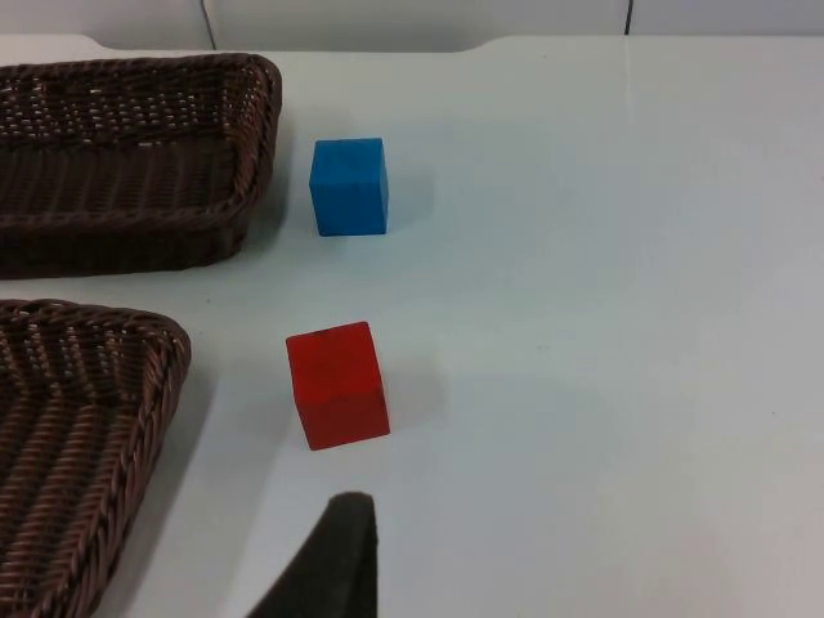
**Across, is the blue cube seen at (349, 187) bigger than 30 millimeters? Yes or no?**
Yes.

**What's the 3D distance the blue cube seen at (349, 187) to the red cube seen at (337, 384)?**
169 millimeters.

**Give me the depth of the blue cube seen at (349, 187).**
537 millimeters.

